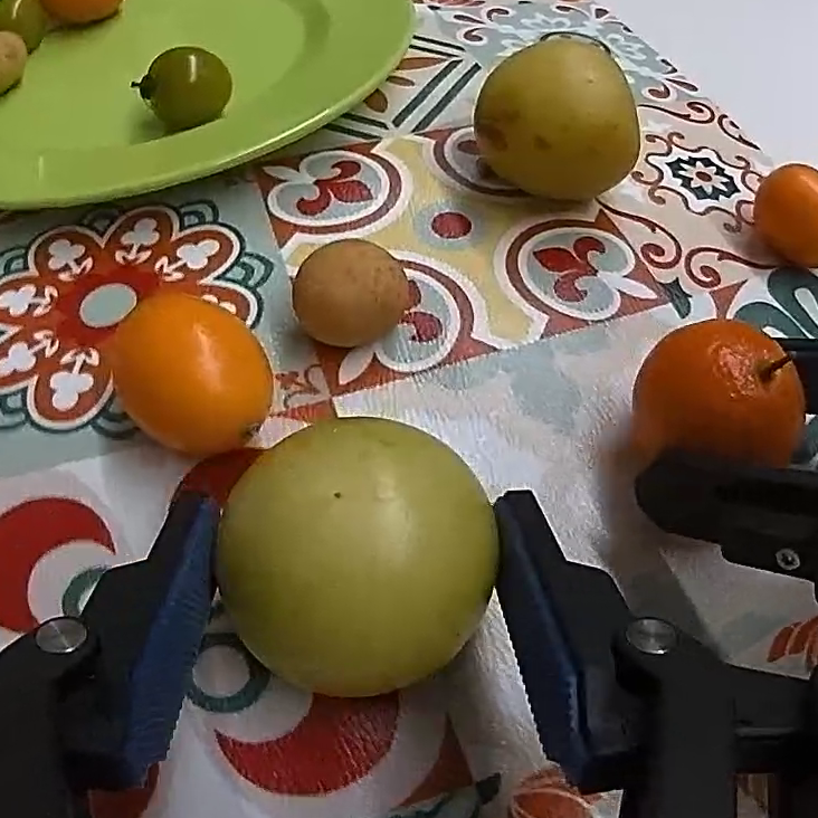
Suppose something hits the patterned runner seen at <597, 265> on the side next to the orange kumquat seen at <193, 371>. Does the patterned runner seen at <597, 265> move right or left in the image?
right

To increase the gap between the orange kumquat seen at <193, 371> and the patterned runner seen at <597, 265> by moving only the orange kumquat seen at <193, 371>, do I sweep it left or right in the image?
left

